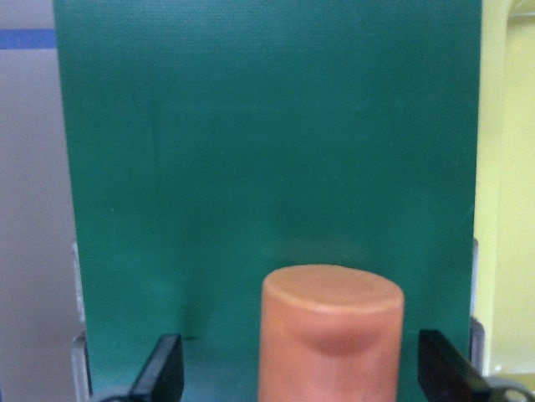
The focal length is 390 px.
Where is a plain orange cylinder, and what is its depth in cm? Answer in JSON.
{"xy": [333, 317], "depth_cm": 12.4}
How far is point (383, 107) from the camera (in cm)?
14.1
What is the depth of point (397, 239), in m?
0.15
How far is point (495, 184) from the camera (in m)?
0.20
